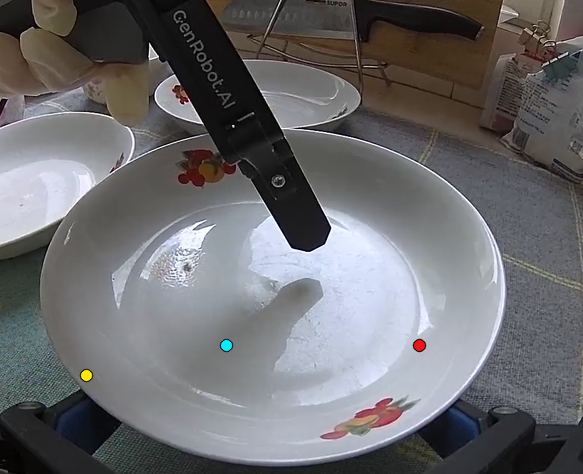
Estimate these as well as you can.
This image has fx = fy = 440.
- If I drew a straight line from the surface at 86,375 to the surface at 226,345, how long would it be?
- about 5.5 centimetres
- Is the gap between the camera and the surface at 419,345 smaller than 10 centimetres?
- no
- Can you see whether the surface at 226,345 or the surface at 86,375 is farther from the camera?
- the surface at 226,345
